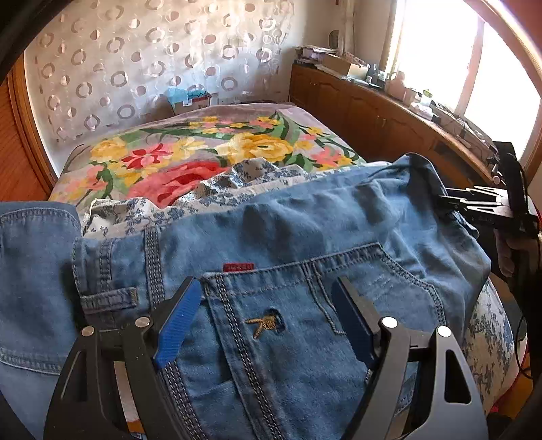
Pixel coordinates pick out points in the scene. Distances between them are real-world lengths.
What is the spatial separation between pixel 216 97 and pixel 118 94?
0.845m

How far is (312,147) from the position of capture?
34.66 inches

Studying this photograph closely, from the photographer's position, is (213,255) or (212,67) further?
(212,67)

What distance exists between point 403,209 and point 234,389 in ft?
0.793

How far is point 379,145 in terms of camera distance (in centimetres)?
118.6

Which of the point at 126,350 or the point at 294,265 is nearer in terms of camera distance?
the point at 126,350

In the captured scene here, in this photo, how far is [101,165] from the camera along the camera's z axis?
0.638m

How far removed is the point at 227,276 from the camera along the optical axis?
130mm

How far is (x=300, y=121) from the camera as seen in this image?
1.075 metres

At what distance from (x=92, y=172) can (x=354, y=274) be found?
0.923 m

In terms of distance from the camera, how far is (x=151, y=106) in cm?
129.6

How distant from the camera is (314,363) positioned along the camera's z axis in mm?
103

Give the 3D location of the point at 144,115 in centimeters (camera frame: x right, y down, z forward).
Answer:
(-99.5, -92.8, 131.5)

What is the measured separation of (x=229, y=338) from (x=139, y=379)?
7.0 centimetres

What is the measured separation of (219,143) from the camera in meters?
0.819

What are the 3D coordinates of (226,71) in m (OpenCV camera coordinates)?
(-0.327, -1.308, 1.360)

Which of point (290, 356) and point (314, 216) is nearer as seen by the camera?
point (290, 356)

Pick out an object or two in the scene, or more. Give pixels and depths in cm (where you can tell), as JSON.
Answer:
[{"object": "blue denim pants", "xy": [305, 237], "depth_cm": 15.4}, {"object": "blue-flowered sheet", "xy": [236, 182]}]
